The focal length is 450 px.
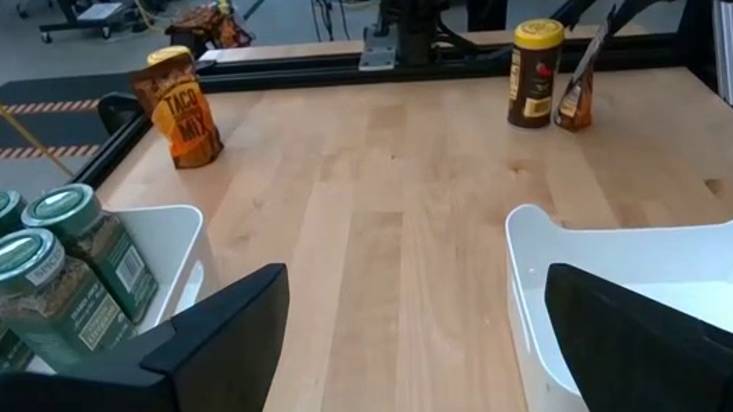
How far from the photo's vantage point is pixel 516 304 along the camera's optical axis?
0.897 feet

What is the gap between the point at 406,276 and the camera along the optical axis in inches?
14.32

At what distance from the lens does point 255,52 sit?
0.781 metres

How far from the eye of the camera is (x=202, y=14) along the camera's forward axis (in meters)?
2.594

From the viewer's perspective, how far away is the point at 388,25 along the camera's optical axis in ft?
2.376

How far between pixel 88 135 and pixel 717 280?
2.951 m

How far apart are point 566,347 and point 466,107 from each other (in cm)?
50.0

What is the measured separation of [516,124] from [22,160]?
110.46 inches

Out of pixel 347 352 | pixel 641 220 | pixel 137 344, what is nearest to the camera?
pixel 137 344

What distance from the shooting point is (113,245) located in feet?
1.051

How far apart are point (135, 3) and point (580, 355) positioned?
4881mm

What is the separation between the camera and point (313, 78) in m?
0.655

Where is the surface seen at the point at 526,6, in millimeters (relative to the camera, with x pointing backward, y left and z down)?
(-857, -306, -382)

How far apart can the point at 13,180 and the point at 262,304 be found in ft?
9.273

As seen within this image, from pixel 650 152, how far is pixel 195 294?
0.447m

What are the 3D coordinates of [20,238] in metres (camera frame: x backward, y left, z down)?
(-0.273, 0.209, 0.020)

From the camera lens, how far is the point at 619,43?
2.042 feet

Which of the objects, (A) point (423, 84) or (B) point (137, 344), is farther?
(A) point (423, 84)

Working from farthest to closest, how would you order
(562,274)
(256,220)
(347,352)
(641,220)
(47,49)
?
1. (47,49)
2. (256,220)
3. (641,220)
4. (347,352)
5. (562,274)

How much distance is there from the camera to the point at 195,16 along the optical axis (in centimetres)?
261.1

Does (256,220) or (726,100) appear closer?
(256,220)

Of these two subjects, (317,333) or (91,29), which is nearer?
(317,333)

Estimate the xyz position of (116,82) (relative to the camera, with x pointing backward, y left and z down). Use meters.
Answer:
(-3.155, 1.740, -0.856)
